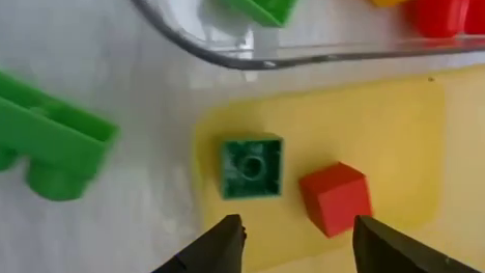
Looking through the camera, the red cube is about 8 inches away.
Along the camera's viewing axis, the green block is 8 inches out.
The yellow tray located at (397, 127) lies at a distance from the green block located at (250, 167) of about 4 inches.
